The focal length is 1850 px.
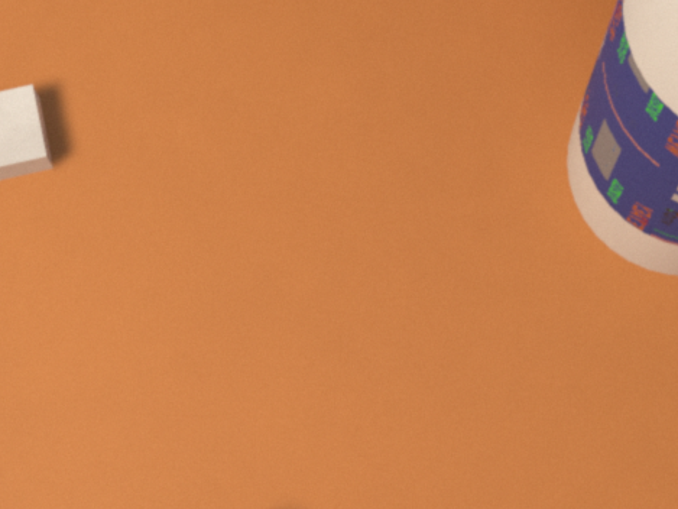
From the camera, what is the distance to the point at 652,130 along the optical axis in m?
0.576

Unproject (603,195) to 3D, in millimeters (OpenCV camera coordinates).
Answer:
(95, -21, 663)

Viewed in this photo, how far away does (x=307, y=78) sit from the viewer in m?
0.720

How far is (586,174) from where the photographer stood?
0.672m

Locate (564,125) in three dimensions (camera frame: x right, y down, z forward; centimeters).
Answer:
(8.7, -5.0, 71.4)

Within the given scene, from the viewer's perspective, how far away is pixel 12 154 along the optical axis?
0.697 m

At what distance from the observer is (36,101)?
0.706 m

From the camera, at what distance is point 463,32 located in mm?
724

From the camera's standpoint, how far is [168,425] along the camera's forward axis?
68.6cm

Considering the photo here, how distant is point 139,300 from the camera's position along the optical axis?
2.291 feet

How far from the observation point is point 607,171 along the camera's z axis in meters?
0.641
